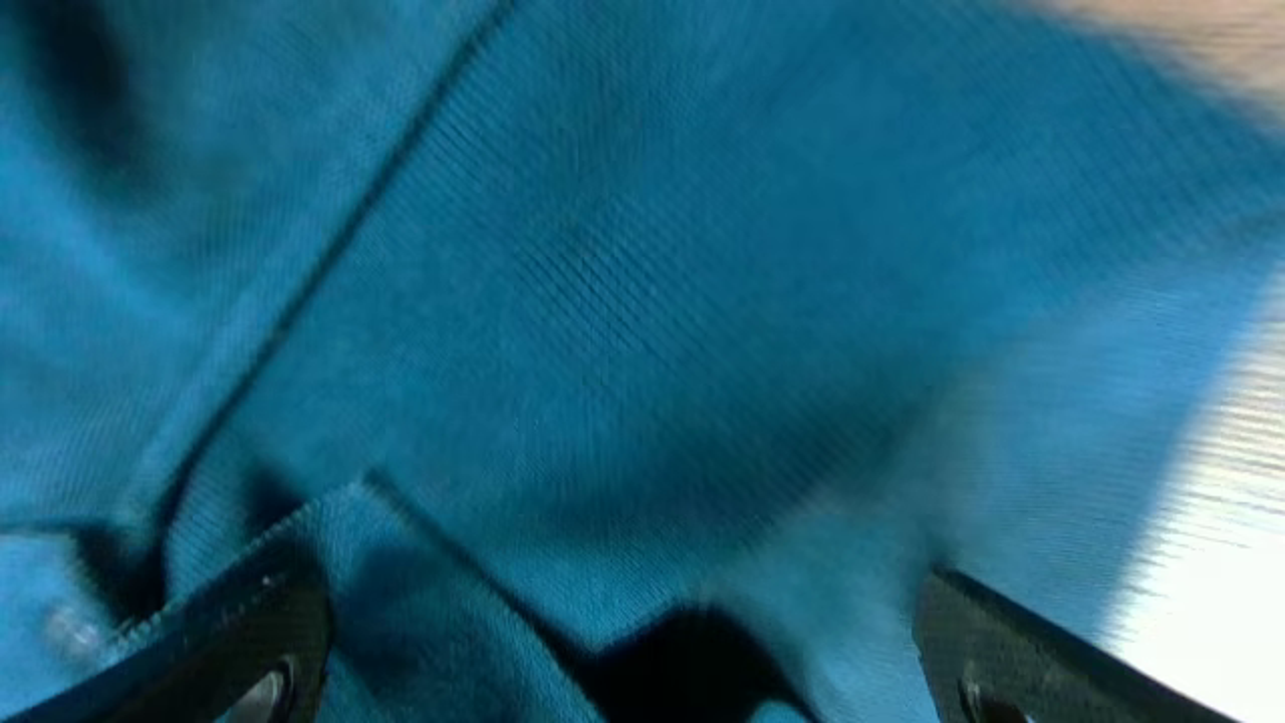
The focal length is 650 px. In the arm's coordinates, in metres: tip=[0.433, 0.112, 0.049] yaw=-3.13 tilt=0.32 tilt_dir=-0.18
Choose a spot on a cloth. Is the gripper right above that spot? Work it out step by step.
Cloth: at (675, 310)
Spot straight below the gripper: (704, 457)
Gap right in the image ≈ -0.009 m
Gap up in the image ≈ 0.030 m
Image right, in the arm's axes = (cos(yaw), sin(yaw)) = (cos(-3.13), sin(-3.13)) = (-1.000, -0.012)
Image up, in the arm's axes = (-sin(yaw), cos(yaw)) = (0.012, -1.000)
Move = gap right · image right + gap up · image up = -0.009 · (-1.000, -0.012) + 0.030 · (0.012, -1.000) = (0.009, -0.030) m
New position = tip + move = (0.433, 0.112) + (0.009, -0.030) = (0.442, 0.082) m
Length of the move = √(0.009² + (-0.030)²) = 0.031 m
Lined up (within 0.02 m)? 0.031 ≥ 0.02, so no
